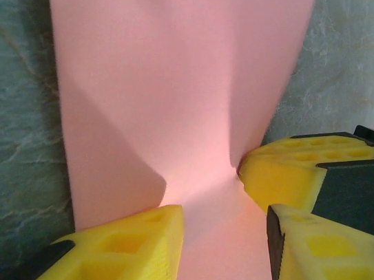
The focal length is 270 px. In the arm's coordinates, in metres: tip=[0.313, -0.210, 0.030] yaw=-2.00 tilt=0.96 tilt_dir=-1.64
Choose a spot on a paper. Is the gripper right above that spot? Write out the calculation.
Paper: at (180, 56)
Going straight down, the gripper lands at: (184, 205)
Error right in the picture ≈ -0.002 m
Error up in the picture ≈ 0.055 m
Picture right, in the arm's axes = (cos(yaw), sin(yaw)) = (cos(-2.00), sin(-2.00)) = (-0.416, -0.909)
Picture up, in the arm's axes = (-sin(yaw), cos(yaw)) = (0.909, -0.416)
Move = error right · picture right + error up · picture up = -0.002 · (-0.416, -0.909) + 0.055 · (0.909, -0.416) = (0.051, -0.021) m
Goal = tip + move = (0.313, -0.210) + (0.051, -0.021) = (0.364, -0.231) m
Distance to move = √(0.051² + (-0.021)²) = 0.055 m
Lined up (within 0.02 m)? 0.055 ≥ 0.02, so no
